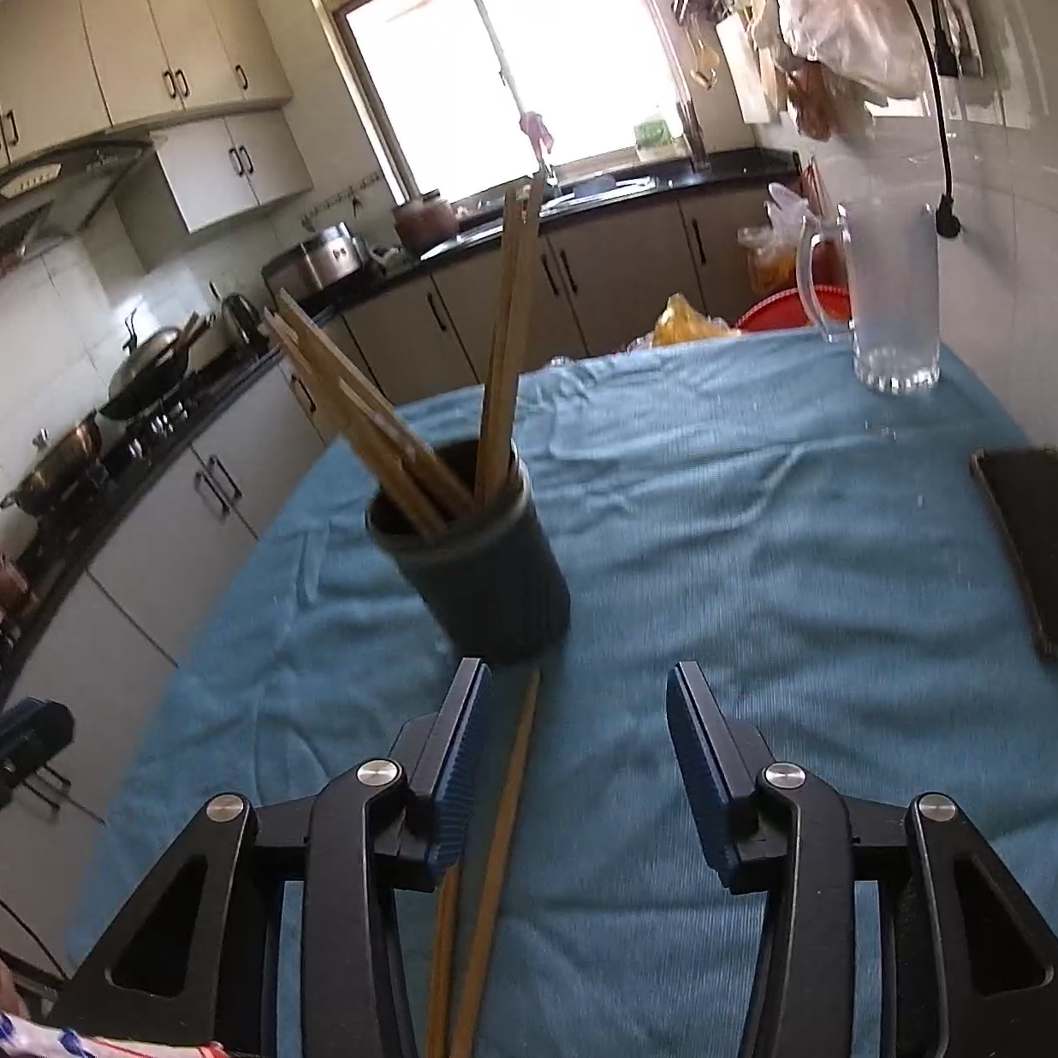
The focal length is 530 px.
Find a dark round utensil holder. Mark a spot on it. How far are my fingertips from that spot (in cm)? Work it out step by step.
Where the fingertips would meet: pixel (580, 682), depth ≈ 12.9 cm
Dark round utensil holder: pixel (488, 580), depth ≈ 24.3 cm
Forward = object depth − fingertip depth = 24.3 − 12.9 = 11.4 cm
Right of the fingertips ≈ -4.2 cm
Down from the fingertips ≈ -1.6 cm
Straight-line distance = √(forward² + right² + down²) = √(11.4² + (-4.2)² + (-1.6)²) = 12.3 cm
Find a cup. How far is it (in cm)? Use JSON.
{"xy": [887, 236], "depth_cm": 28.8}
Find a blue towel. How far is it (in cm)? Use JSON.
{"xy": [773, 522], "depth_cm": 30.1}
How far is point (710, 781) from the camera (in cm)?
8.0
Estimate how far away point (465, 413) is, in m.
0.548
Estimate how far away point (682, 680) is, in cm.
11.0
